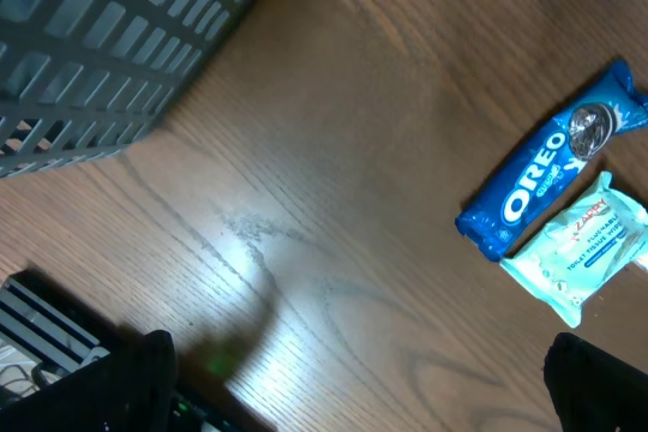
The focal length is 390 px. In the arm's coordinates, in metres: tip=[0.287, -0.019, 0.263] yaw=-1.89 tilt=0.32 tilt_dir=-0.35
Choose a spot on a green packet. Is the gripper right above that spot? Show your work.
Green packet: pixel (604, 232)
Where the gripper would land: (353, 213)
Gap right in the picture ≈ 0.209 m
Gap up in the picture ≈ -0.007 m
Picture right, in the arm's axes = (cos(yaw), sin(yaw)) = (cos(-1.89), sin(-1.89)) = (-0.314, -0.949)
Picture up, in the arm's axes = (-sin(yaw), cos(yaw)) = (0.949, -0.314)
Move = gap right * picture right + gap up * picture up = 0.209 * (-0.314, -0.949) + (-0.007) * (0.949, -0.314) = (-0.072, -0.196) m
Target = tip + move = (0.287, -0.019) + (-0.072, -0.196) = (0.215, -0.215) m
Length of the move = sqrt((-0.072)^2 + (-0.196)^2) = 0.209 m
Lined up (within 0.02 m)? 0.209 >= 0.02, so no
